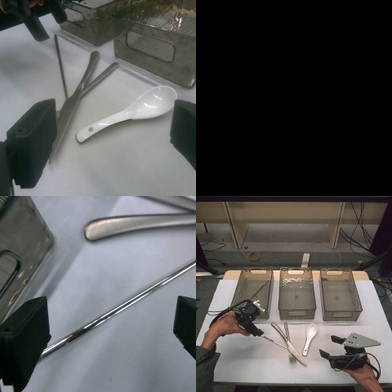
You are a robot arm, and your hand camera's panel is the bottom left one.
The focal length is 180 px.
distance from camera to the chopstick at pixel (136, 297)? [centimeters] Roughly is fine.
roughly 16 centimeters
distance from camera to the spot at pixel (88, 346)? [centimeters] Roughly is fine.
roughly 15 centimeters
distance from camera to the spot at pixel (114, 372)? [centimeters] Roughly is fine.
roughly 15 centimeters
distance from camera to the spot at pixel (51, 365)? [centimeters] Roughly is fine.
roughly 15 centimeters
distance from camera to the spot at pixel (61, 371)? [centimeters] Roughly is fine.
roughly 15 centimeters
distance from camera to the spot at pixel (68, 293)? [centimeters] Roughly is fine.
roughly 15 centimeters
